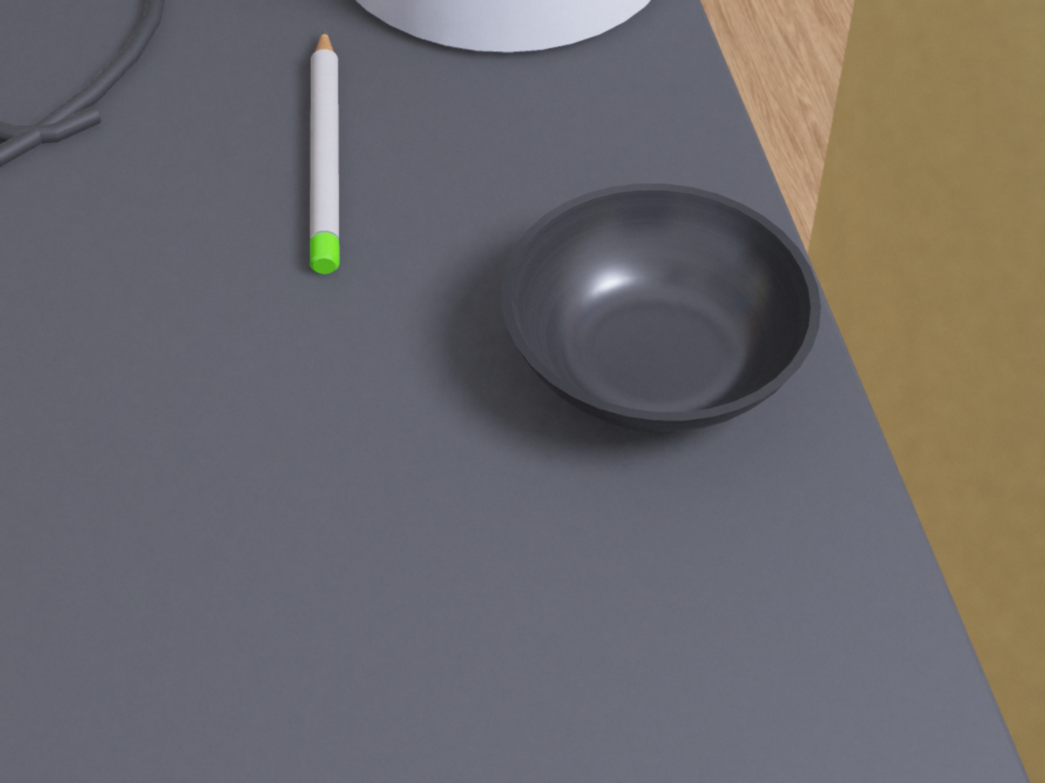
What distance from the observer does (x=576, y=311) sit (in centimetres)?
65.8

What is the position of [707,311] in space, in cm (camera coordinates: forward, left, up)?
(66.2, -5.6, 2.5)

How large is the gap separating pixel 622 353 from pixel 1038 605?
56.5cm

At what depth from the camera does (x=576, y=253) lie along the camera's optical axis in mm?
659

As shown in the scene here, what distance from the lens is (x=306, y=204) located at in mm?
692

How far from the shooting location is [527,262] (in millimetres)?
644

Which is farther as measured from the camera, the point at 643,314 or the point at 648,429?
the point at 643,314

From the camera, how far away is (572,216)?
65.5 centimetres

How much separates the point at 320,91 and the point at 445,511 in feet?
0.56

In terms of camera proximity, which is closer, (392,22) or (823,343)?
(823,343)

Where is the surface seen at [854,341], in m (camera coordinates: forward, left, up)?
(1.379, -0.211, 0.032)

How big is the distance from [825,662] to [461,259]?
0.18 m

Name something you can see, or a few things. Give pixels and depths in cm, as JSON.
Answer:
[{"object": "pen", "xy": [324, 159], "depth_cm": 69.2}]

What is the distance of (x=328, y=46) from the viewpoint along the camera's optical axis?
0.73m

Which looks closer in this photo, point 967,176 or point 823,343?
point 823,343

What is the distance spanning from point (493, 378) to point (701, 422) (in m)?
0.07

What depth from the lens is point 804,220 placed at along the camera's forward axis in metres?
1.95

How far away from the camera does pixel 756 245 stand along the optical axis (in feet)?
2.15
